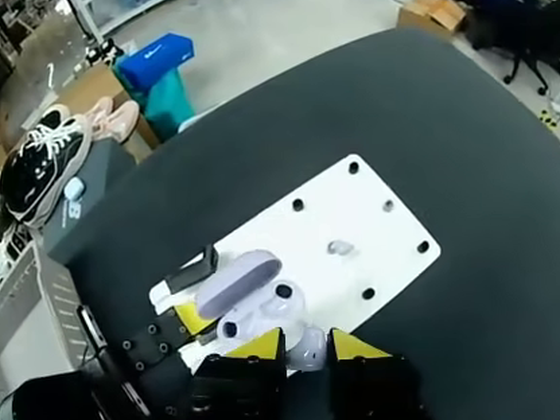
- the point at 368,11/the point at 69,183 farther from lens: the point at 368,11
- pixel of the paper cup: not found
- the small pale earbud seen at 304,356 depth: 10.4 cm
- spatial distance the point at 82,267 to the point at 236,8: 241.1 cm
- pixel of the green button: can't see any green button
